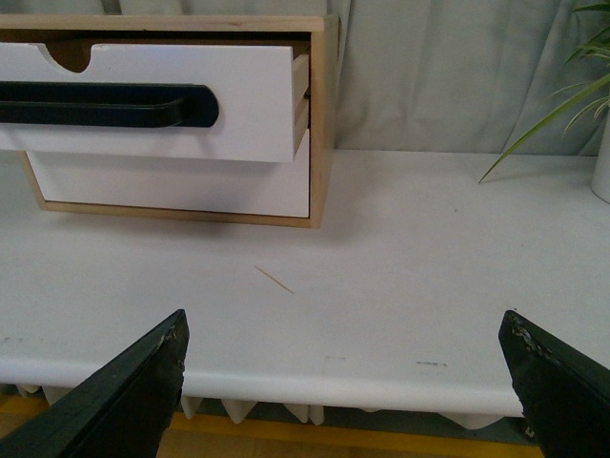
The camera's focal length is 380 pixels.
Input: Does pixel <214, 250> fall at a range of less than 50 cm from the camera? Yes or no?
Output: Yes.
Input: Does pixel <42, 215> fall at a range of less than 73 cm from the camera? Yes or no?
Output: Yes.
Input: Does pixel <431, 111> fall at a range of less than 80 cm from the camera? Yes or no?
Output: Yes.
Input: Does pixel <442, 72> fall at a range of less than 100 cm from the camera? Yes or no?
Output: Yes.
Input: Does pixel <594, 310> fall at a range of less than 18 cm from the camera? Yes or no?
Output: No.
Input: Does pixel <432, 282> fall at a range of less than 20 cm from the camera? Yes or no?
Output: No.
